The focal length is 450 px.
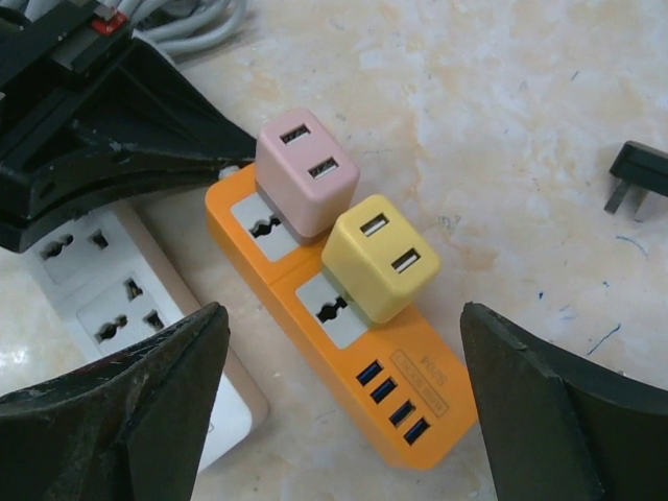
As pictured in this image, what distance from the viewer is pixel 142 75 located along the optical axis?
0.729 ft

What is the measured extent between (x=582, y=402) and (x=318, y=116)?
0.225 m

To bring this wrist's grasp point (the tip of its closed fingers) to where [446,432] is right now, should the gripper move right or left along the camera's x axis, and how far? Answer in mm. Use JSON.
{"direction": "right", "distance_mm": 45}

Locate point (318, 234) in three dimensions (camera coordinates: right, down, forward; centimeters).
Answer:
(-0.6, -0.7, 19.9)

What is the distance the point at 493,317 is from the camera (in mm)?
124

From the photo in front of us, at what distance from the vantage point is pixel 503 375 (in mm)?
108

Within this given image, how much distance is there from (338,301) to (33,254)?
151 millimetres

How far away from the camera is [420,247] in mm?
168

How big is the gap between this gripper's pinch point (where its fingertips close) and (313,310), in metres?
0.053

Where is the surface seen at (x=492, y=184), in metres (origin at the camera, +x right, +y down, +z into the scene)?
(0.089, -0.037, 0.248)

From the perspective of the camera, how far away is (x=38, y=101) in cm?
17.8

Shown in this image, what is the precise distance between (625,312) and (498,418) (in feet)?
0.528

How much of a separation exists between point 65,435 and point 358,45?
0.262 metres

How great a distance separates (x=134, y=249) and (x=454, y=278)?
162 mm

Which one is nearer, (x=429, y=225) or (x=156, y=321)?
(x=156, y=321)

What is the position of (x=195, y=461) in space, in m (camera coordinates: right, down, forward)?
(-0.036, 0.056, 0.121)

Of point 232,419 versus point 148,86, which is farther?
point 148,86

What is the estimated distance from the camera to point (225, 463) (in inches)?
9.06

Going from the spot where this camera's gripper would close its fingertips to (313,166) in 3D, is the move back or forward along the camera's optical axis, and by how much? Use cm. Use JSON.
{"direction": "forward", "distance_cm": 2.5}

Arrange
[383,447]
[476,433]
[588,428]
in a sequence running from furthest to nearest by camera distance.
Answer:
[476,433] → [383,447] → [588,428]

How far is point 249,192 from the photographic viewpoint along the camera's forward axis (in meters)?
0.214

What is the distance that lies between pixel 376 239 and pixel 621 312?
15.3 centimetres

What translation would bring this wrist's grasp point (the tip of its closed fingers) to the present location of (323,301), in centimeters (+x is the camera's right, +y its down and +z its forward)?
(-0.9, 0.1, 5.2)

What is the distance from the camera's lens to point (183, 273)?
25.3 cm

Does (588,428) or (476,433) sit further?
(476,433)

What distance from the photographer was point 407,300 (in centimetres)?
16.9

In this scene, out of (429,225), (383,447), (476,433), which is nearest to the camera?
(383,447)
